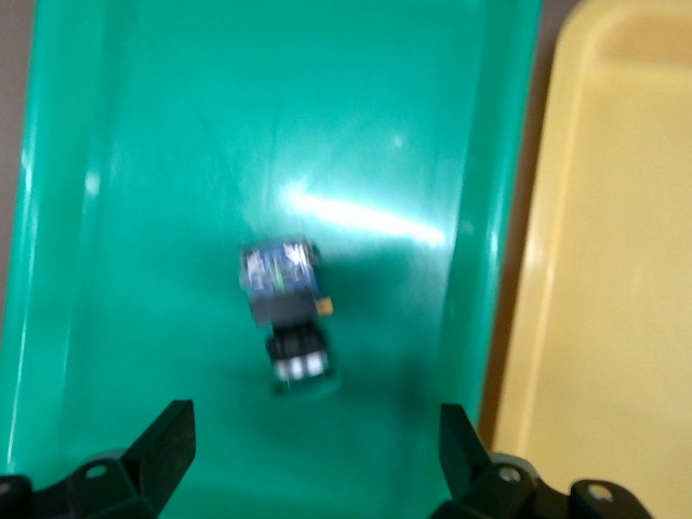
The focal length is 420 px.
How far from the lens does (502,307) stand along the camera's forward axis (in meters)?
0.220

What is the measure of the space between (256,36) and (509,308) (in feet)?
0.664

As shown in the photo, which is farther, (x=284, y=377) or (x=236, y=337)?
(x=236, y=337)

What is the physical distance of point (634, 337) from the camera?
22.6 centimetres

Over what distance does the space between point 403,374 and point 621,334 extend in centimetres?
12.0

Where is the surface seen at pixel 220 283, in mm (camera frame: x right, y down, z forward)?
(-73, 13, 239)

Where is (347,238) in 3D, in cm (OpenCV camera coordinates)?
(-0.1, -1.3, 23.3)

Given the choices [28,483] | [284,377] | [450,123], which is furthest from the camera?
[450,123]

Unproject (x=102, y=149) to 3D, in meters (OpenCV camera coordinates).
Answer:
(-0.142, -0.064, 0.238)

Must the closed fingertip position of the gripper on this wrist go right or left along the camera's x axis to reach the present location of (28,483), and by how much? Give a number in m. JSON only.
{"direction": "left", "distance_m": 0.069}

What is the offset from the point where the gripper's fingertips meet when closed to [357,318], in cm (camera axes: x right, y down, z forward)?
(1.6, -2.8, 7.1)

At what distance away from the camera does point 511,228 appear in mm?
218

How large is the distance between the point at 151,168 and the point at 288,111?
0.084 meters

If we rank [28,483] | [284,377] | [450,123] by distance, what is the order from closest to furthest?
[28,483] < [284,377] < [450,123]

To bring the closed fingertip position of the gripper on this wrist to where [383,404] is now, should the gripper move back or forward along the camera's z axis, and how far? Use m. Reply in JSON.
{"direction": "forward", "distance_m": 0.072}

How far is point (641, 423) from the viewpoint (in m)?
0.228

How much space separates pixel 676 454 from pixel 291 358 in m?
0.217

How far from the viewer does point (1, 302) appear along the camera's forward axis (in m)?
0.245

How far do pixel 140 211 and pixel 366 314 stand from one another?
0.142 m

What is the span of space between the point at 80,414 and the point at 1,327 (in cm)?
6.9

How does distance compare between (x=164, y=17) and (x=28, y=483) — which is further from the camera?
(x=164, y=17)

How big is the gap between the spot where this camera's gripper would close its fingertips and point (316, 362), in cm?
4.0

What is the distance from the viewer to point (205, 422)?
24.2 cm

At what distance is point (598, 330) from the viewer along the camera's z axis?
22.7 cm

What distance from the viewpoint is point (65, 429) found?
0.245 metres

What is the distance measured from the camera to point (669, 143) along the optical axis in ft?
0.721

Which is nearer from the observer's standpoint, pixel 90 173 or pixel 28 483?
pixel 28 483
